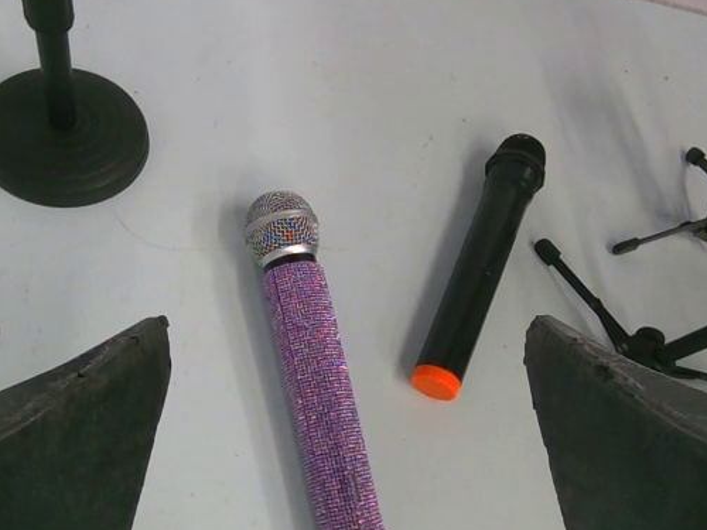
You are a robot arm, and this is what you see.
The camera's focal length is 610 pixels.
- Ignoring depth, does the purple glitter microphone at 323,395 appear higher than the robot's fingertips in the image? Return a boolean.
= false
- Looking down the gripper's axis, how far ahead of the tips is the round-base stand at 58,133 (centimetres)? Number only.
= 24.1
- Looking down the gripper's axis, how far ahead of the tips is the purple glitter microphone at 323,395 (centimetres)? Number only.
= 8.6
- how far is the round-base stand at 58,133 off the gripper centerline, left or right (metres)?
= left 0.195
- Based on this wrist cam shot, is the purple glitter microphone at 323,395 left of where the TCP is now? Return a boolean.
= true
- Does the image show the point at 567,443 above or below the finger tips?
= below
